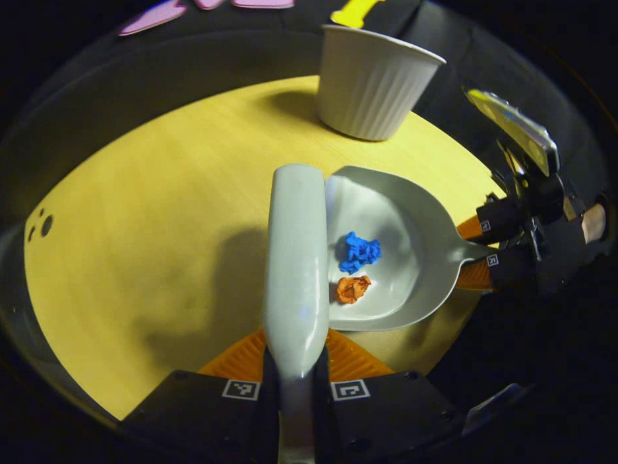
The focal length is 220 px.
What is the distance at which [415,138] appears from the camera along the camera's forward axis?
351 mm

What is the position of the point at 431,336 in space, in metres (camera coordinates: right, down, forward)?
(0.154, 0.144, 0.199)

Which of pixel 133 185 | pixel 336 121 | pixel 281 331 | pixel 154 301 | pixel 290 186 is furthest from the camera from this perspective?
pixel 336 121

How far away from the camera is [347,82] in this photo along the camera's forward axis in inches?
8.68

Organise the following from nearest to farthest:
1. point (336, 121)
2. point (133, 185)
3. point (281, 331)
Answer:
point (281, 331) → point (133, 185) → point (336, 121)

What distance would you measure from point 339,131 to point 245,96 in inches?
9.19

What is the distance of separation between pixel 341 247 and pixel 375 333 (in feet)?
0.37

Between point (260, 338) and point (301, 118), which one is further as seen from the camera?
point (301, 118)

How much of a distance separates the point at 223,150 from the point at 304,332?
0.29 m

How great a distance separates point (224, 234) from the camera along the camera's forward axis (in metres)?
0.22

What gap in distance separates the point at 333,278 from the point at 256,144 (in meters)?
0.24

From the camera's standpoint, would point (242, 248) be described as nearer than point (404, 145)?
Yes

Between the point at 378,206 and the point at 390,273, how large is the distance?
0.270 feet

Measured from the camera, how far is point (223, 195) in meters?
0.24

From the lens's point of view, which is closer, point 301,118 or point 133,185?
point 133,185

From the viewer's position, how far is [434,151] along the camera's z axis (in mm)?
343

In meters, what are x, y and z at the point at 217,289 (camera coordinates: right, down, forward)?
(-0.092, 0.067, 0.193)

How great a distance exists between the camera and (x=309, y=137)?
0.31 metres

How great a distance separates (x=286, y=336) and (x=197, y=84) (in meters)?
0.49

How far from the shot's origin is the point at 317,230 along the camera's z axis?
12.5 centimetres

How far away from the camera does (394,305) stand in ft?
0.65

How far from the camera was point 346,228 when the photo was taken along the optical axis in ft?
0.68

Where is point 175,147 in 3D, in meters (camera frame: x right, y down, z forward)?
(-0.211, -0.157, 0.265)
